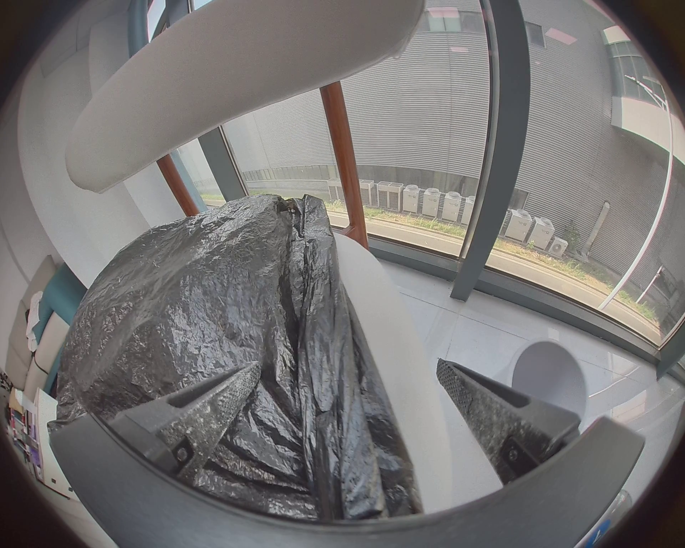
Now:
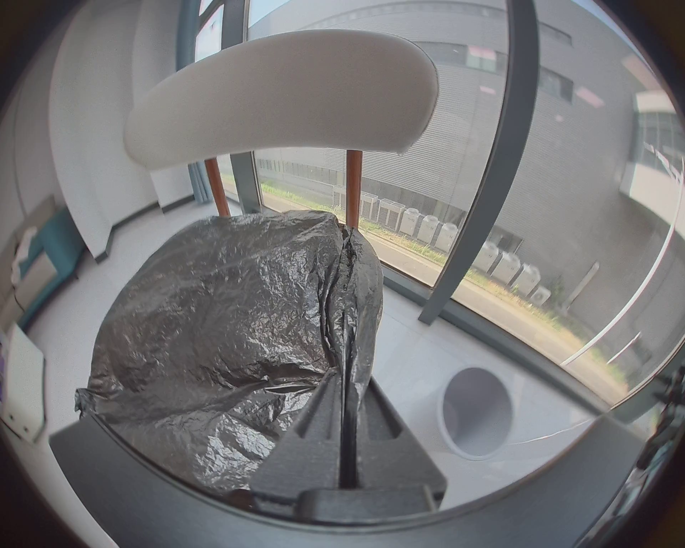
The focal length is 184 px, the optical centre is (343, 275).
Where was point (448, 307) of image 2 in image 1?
[482, 276]
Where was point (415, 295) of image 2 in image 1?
[441, 270]
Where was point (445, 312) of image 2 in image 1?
[480, 283]
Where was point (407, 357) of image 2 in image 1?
[448, 343]
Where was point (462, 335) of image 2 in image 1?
[502, 304]
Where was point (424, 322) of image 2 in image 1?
[459, 298]
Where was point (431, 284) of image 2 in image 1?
[458, 255]
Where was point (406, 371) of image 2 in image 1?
[450, 360]
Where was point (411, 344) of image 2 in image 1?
[449, 328]
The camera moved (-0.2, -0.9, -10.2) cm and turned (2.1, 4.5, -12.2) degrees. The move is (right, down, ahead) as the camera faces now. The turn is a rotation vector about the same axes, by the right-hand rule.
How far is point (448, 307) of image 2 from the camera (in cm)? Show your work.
In image 1: (482, 276)
Lens distortion: too large to triangulate
Depth by eye ≈ 73.6 cm
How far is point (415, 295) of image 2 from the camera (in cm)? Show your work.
In image 1: (441, 270)
Lens distortion: too large to triangulate
Depth by eye ≈ 79.8 cm
